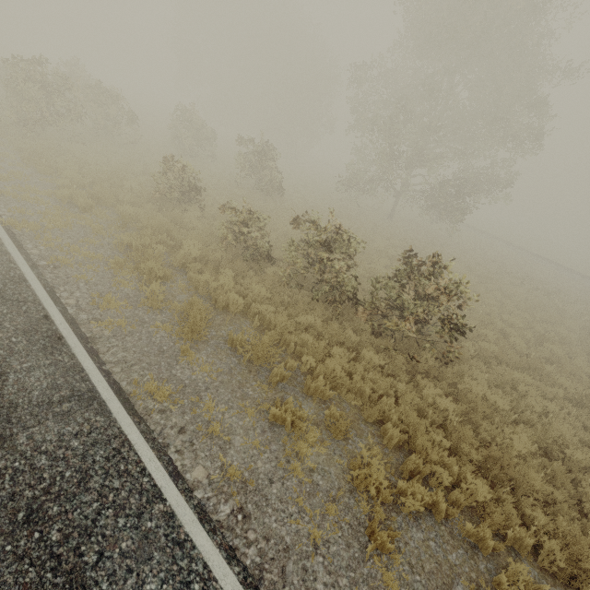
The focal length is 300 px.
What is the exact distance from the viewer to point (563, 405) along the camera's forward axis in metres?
8.88

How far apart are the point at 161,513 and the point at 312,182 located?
30.6 metres

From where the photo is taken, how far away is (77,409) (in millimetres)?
4348

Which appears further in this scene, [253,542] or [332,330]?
[332,330]

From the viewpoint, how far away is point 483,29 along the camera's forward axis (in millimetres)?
16641

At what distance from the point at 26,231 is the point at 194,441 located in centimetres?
764

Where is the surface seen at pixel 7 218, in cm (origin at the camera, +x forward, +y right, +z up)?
(823, -802, 212)

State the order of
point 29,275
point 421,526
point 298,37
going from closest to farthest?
point 421,526 < point 29,275 < point 298,37

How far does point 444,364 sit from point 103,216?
12227mm

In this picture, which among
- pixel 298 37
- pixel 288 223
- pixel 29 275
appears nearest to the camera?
pixel 29 275

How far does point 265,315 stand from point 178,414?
365cm

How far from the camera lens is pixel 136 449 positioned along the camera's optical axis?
416 cm

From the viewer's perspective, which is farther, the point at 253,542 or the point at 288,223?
the point at 288,223

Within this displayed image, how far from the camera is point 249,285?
345 inches

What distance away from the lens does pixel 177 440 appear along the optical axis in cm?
458

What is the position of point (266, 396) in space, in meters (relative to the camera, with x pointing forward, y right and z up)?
(5.85, -0.56, -2.02)

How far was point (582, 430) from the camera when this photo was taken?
325 inches

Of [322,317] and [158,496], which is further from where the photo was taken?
[322,317]

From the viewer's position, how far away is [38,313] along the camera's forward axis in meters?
5.61

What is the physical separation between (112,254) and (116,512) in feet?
22.5

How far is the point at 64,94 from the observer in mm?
14914

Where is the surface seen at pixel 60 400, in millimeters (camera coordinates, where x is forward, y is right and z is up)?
(4371, -3476, -1564)
